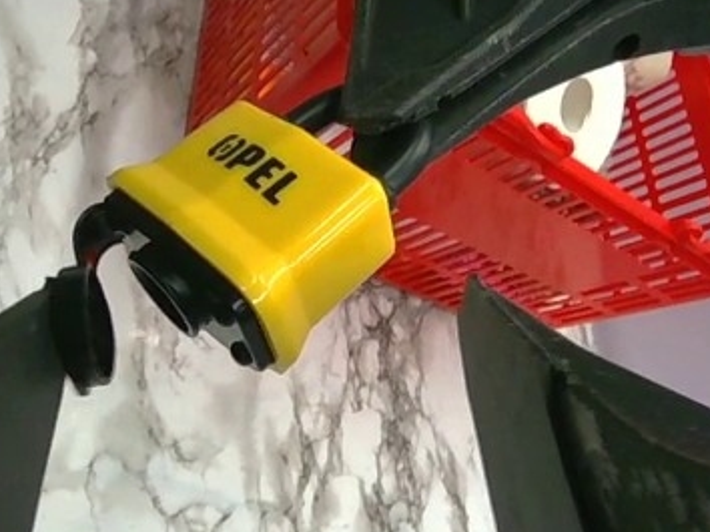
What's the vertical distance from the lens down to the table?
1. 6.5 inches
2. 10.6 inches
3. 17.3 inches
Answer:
3
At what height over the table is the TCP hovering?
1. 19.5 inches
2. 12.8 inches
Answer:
2
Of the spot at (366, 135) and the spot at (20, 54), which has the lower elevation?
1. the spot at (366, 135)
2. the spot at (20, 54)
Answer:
2
